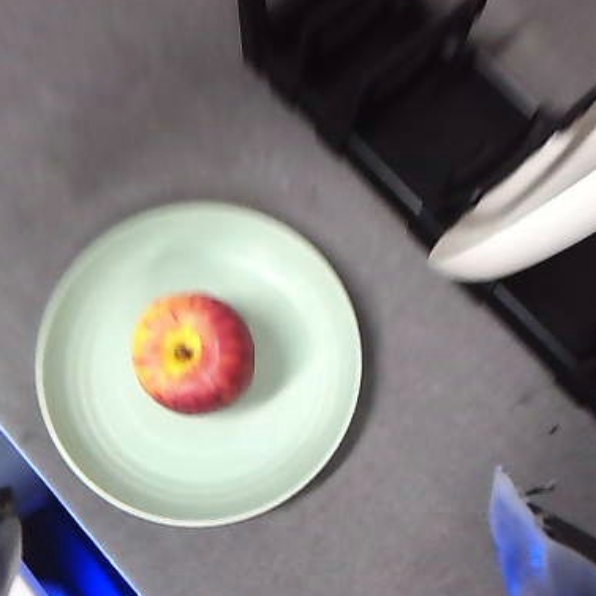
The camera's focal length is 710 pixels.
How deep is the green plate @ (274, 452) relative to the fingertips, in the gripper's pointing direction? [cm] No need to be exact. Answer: Ignoring sideways offset, the green plate @ (274, 452) is ahead of the fingertips along the approach axis by 27 centimetres.
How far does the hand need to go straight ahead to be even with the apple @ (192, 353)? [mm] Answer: For the fingertips to be even with the apple @ (192, 353), the arm must advance 252 millimetres.
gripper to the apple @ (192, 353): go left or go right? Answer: Aligning the TCP with the apple @ (192, 353) requires a shift to the left.
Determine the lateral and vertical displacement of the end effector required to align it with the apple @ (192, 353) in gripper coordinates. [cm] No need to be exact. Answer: In the gripper's frame, pointing the fingers straight at the apple @ (192, 353) calls for a shift of 4 centimetres left and 6 centimetres down.
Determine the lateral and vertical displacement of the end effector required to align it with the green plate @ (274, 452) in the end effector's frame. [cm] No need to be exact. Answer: To center the green plate @ (274, 452) on the tool axis, the gripper moves 1 centimetre to the right and 13 centimetres down.
